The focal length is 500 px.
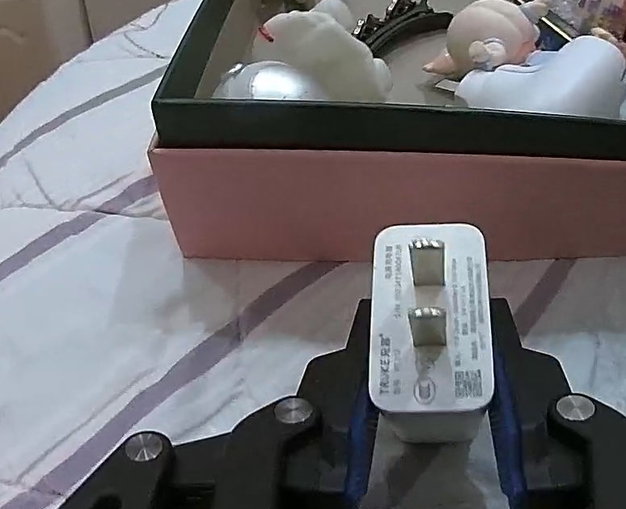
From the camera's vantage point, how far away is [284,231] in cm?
14.7

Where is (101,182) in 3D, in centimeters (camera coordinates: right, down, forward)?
(-8.1, -2.4, 17.6)

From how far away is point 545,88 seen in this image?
13.3 cm

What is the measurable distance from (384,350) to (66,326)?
10.2 centimetres

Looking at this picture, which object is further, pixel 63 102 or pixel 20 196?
pixel 63 102

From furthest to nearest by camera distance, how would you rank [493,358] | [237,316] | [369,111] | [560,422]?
1. [237,316]
2. [369,111]
3. [493,358]
4. [560,422]

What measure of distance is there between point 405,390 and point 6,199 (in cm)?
16.6

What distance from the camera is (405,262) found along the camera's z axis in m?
0.100

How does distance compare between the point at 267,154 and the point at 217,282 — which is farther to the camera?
the point at 217,282

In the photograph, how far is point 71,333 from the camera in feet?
0.456

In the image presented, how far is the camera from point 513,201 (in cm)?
13.2

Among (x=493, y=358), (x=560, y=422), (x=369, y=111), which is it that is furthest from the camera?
(x=369, y=111)

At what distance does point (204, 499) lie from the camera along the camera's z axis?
0.073 meters

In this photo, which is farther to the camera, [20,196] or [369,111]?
[20,196]

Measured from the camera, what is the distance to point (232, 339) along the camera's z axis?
0.141 metres

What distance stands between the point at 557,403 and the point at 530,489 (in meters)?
0.017

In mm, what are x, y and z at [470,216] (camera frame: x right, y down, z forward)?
(45, -11, 138)

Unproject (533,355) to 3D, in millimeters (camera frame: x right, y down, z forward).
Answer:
(41, 20, 88)

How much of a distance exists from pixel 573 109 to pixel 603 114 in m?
0.014

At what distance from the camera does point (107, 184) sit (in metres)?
0.175

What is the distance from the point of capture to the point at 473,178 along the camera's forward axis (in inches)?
4.91

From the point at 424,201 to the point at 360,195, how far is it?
0.059 feet
